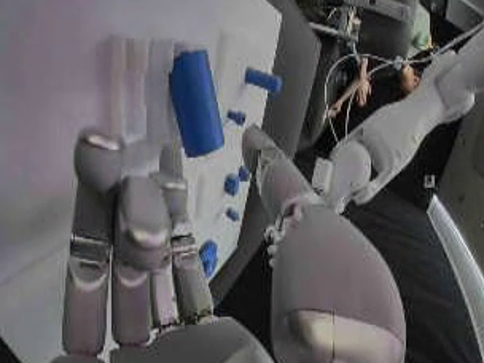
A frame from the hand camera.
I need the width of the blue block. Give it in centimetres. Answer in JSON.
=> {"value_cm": 2.9}
